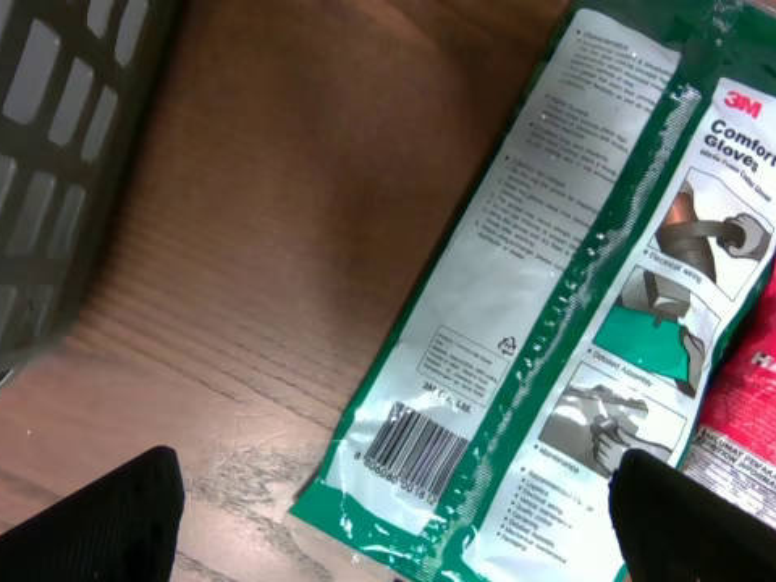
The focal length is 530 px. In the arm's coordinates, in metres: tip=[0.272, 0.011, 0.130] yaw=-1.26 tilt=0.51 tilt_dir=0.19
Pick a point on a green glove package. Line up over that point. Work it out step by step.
Green glove package: pixel (689, 113)
Going straight down, the gripper lands at: (365, 389)
Error right in the picture ≈ 0.136 m
Error up in the picture ≈ 0.119 m
Picture right, in the arm's axes = (cos(yaw), sin(yaw)) = (cos(-1.26), sin(-1.26)) = (0.306, -0.952)
Picture up, in the arm's axes = (-sin(yaw), cos(yaw)) = (0.952, 0.306)
Move = error right × picture right + error up × picture up = 0.136 × (0.306, -0.952) + 0.119 × (0.952, 0.306) = (0.155, -0.093) m
New position = tip + move = (0.272, 0.011) + (0.155, -0.093) = (0.427, -0.082) m
Distance to move = √(0.155² + (-0.093)²) = 0.181 m
Already lined up (within 0.02 m)? 0.181 ≥ 0.02, so no
